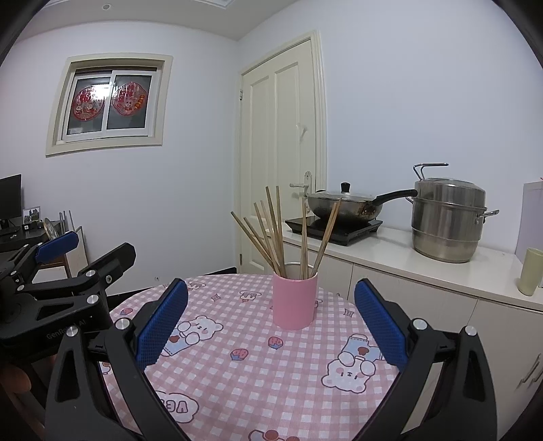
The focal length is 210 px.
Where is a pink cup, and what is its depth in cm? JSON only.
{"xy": [295, 296], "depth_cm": 33.6}
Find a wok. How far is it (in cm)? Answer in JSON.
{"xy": [357, 209], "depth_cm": 67.5}
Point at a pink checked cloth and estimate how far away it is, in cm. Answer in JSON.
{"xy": [232, 377], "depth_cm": 23.5}
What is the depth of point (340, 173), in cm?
107.5
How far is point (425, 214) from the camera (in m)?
0.508
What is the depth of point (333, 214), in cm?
36.2
